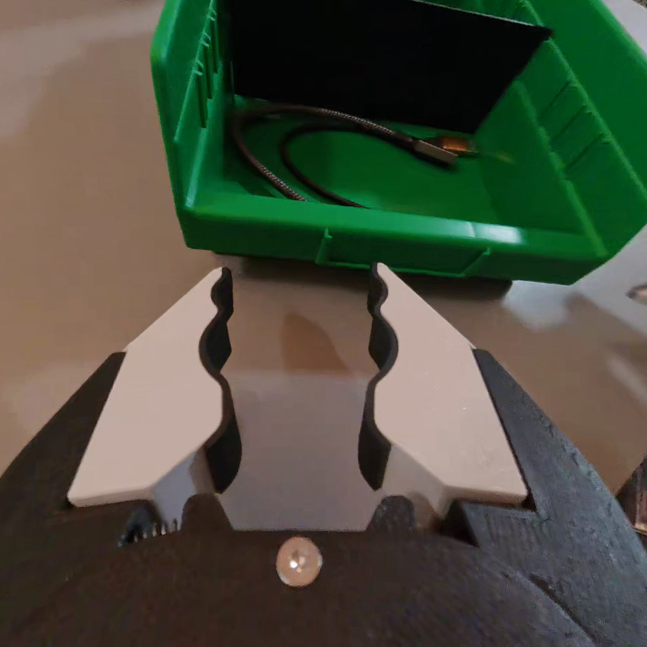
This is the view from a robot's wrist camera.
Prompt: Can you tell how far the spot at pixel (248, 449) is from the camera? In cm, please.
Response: 16.2 cm

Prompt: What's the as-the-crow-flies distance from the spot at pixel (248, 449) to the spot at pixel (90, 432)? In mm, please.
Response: 98 mm

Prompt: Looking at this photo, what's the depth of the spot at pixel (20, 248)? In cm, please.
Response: 17.9 cm

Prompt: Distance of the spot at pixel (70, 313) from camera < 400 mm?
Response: Yes

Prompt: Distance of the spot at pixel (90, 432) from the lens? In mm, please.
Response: 71 mm

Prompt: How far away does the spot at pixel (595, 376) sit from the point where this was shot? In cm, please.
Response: 21.8 cm

